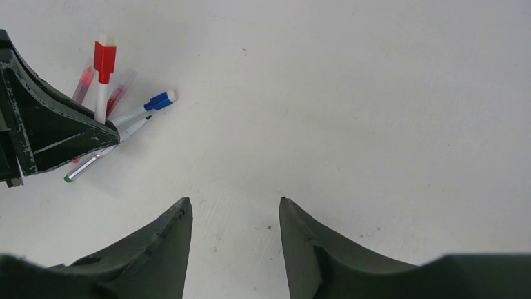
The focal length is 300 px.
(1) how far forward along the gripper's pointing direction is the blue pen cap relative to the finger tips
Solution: 20.7 cm.
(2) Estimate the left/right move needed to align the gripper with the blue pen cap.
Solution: 8.8 cm left.
